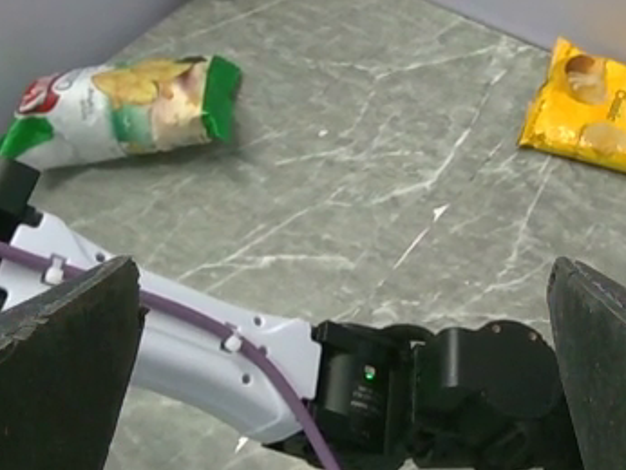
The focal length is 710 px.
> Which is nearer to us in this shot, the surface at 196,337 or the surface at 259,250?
surface at 196,337
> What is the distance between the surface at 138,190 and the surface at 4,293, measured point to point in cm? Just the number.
49.9
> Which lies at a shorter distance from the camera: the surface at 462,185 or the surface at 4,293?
surface at 4,293
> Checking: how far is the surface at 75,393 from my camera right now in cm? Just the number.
12.2
